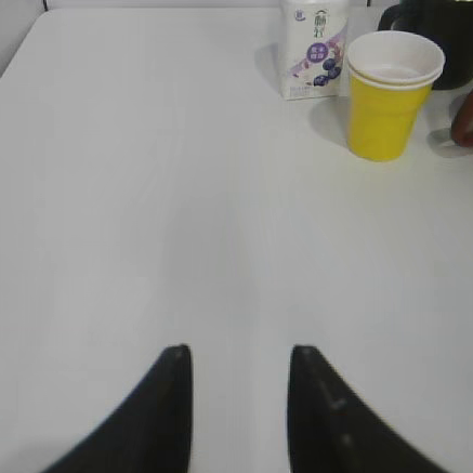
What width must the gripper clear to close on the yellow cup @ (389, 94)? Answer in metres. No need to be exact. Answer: Roughly 0.06 m.
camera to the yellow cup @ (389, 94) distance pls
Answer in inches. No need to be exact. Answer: Roughly 15 in.
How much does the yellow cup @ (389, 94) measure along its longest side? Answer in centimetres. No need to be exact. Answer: Roughly 10 cm.
